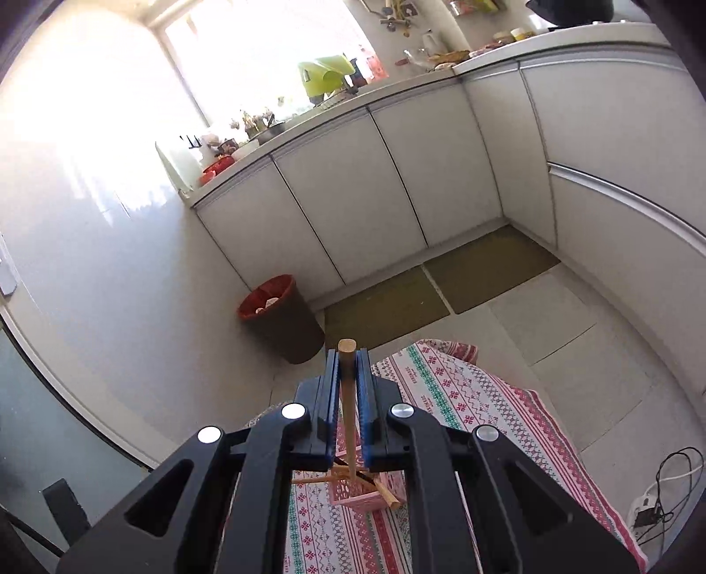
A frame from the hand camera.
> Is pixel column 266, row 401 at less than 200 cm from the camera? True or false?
true
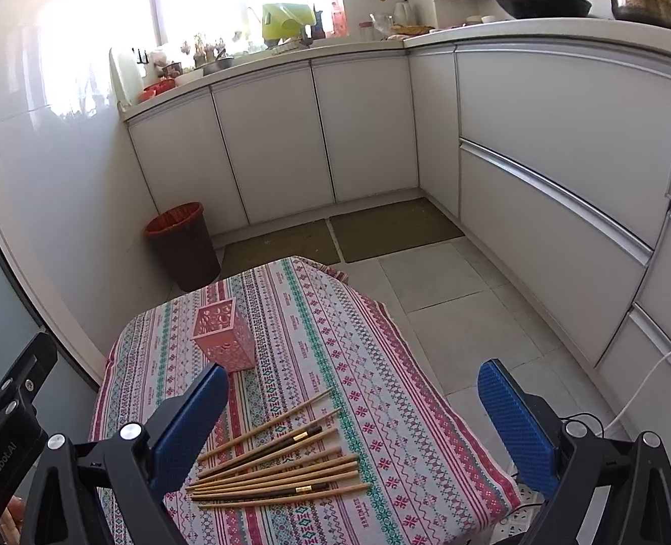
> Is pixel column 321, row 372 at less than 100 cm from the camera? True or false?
true
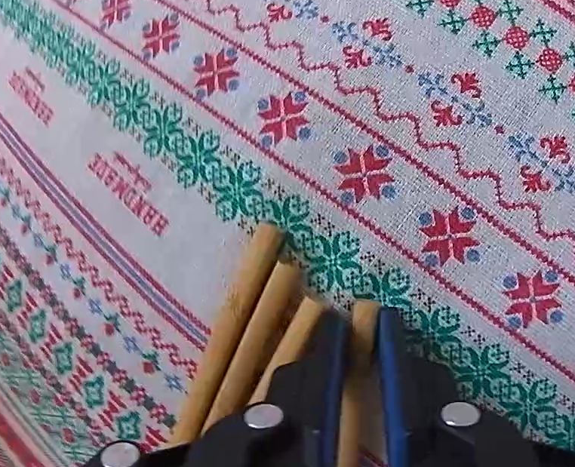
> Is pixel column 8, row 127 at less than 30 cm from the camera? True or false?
true
